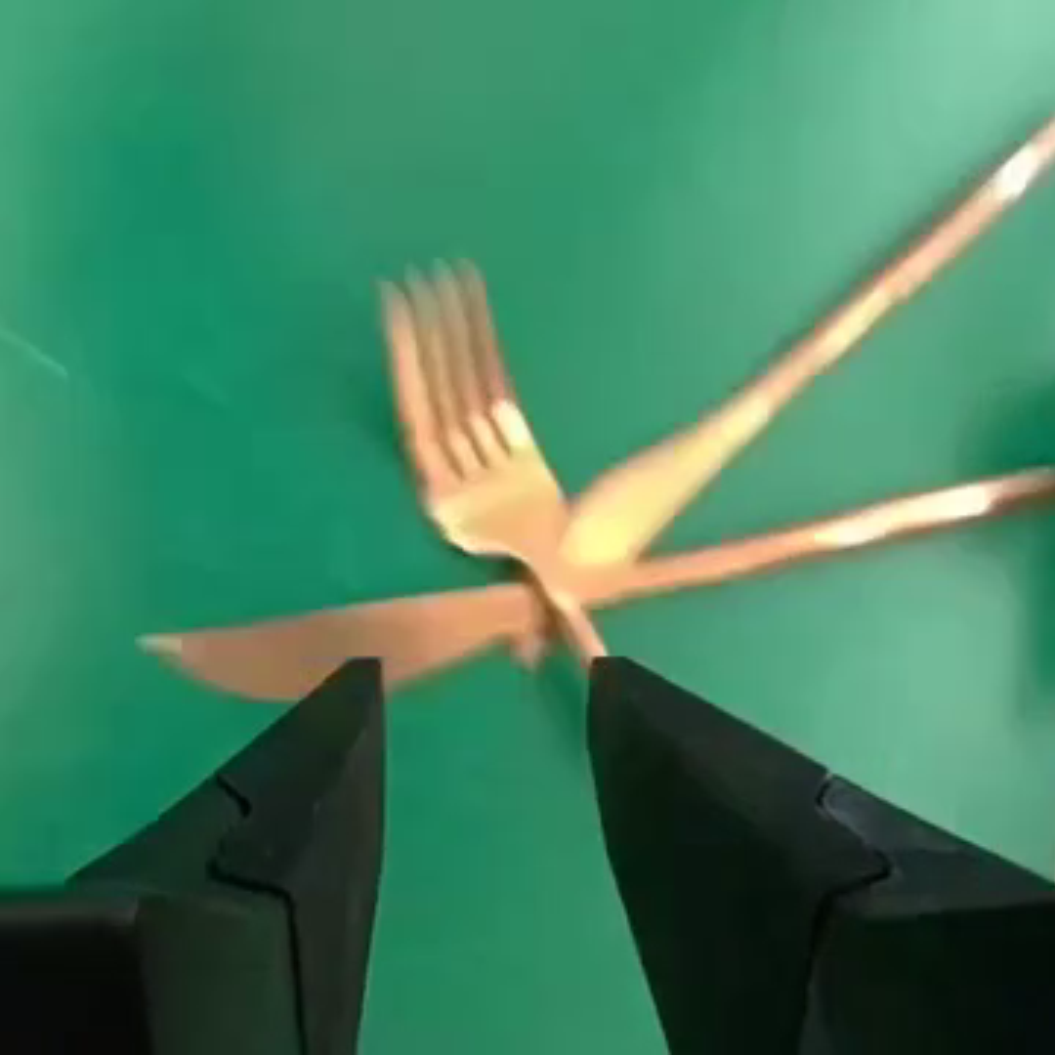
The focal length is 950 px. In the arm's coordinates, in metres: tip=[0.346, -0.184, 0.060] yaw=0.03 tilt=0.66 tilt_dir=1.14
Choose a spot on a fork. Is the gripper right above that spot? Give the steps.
Fork: pixel (467, 441)
Where the gripper would land: (346, 724)
Gap right in the image ≈ 0.022 m
Gap up in the image ≈ 0.053 m
Image right, in the arm's axes = (cos(yaw), sin(yaw)) = (cos(0.03), sin(0.03)) = (1.000, 0.030)
Image up, in the arm's axes = (-sin(yaw), cos(yaw)) = (-0.030, 1.000)
Move = gap right * image right + gap up * image up = 0.022 * (1.000, 0.030) + 0.053 * (-0.030, 1.000) = (0.020, 0.054) m
Target = tip + move = (0.346, -0.184) + (0.020, 0.054) = (0.366, -0.130) m
Distance to move = sqrt(0.020^2 + 0.054^2) = 0.058 m
Lined up (within 0.02 m)? 0.058 >= 0.02, so no
